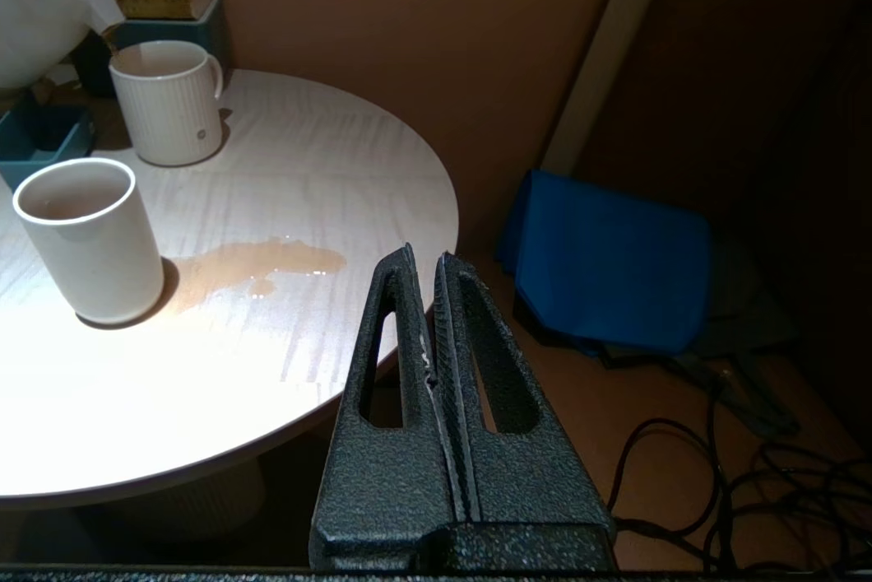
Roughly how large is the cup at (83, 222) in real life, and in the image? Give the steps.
Real span: about 11.7 cm
Edge pixels: (64, 161), (116, 323)
Apparent span = sqrt((116 - 64)^2 + (323 - 161)^2) = 170 px
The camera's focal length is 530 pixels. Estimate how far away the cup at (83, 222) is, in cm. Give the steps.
Distance from the camera = focal length * real span / apparent span = 530 * 11.7 / 170 = 36.5 cm
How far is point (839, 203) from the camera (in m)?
0.66
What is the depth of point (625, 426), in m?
0.67
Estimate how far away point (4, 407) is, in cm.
33.1
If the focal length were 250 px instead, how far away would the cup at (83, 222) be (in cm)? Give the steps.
Distance from the camera = focal length * real span / apparent span = 250 * 11.7 / 170 = 17.2 cm
